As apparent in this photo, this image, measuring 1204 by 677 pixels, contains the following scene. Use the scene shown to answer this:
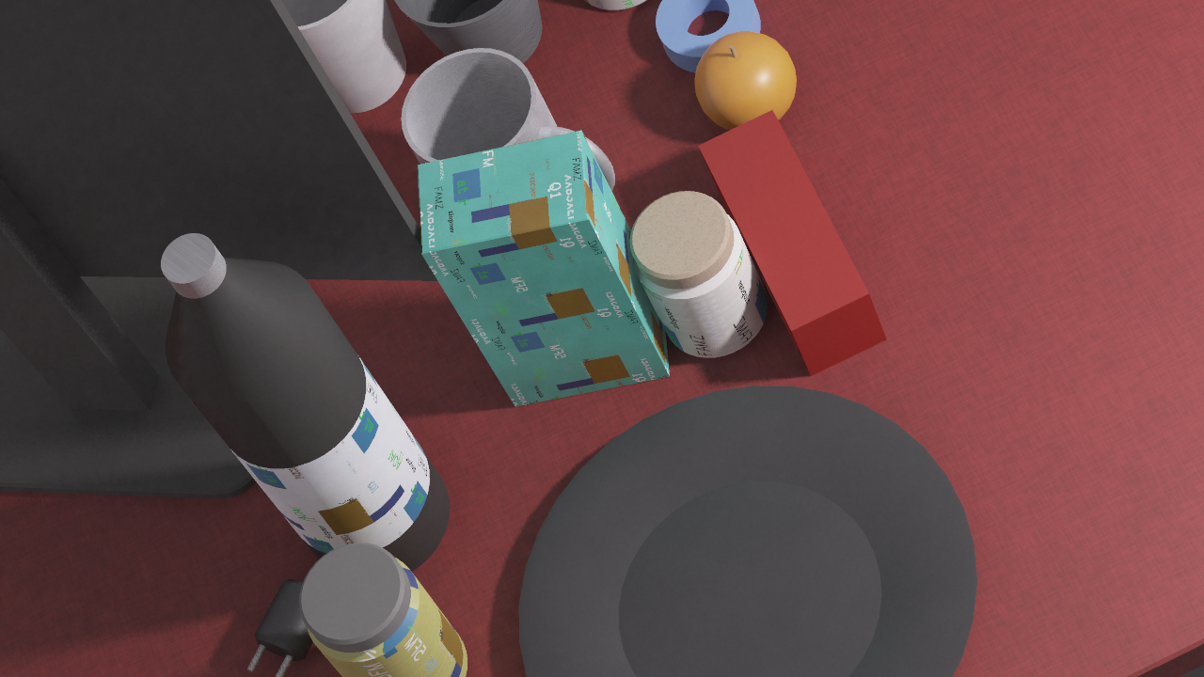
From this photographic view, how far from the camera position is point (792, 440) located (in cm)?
182.8

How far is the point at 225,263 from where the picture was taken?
1638 mm

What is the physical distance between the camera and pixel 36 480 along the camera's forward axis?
76.98 inches

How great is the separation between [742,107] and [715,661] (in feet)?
1.143

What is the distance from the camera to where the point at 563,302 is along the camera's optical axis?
180.1cm

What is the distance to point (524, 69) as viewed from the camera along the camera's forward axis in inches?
74.16

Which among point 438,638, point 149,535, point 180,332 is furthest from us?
point 149,535

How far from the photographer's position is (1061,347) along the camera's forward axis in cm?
182.4

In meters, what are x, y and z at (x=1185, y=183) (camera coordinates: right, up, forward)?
(0.343, 0.091, 1.855)

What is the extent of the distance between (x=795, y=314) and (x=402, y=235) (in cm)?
23.4

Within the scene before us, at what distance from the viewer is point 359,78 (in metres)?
2.003

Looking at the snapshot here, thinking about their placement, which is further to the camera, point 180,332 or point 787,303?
point 787,303

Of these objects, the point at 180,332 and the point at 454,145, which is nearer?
the point at 180,332

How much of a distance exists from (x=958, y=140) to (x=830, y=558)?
28.5cm

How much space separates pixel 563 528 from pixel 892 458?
0.195 metres

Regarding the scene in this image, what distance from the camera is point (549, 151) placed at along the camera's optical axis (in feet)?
5.762

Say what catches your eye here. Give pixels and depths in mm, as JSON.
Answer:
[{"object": "plug", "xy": [283, 629], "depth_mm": 1839}, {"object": "jar", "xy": [377, 617], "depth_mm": 1722}]

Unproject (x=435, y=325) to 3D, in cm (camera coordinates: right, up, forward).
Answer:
(-10.3, 0.8, 194.5)
